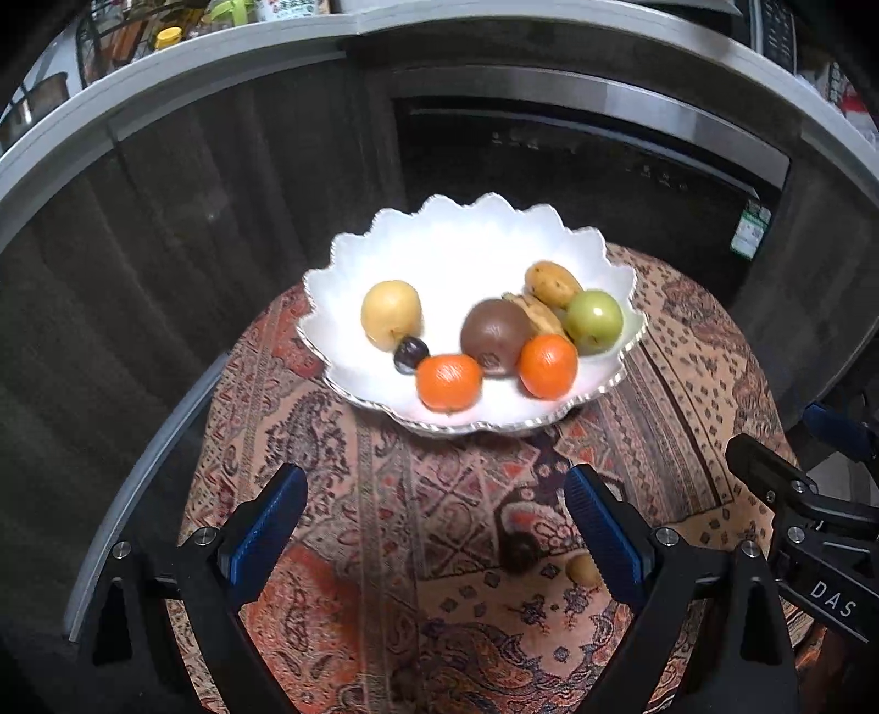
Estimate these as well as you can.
Q: How wide is the yellow fruit at <391, 306>, for grasping purposes in inches? Answer in a sentence.
A: The width across the yellow fruit at <391, 306> works out to 2.0 inches.
Q: I'm trying to tell which is farther from the camera, the dark brown round fruit at <495, 330> or the white scalloped bowl at <462, 256>. Answer in a sentence.
A: Comparing how far the dark brown round fruit at <495, 330> and the white scalloped bowl at <462, 256> are from the camera, the farther is the white scalloped bowl.
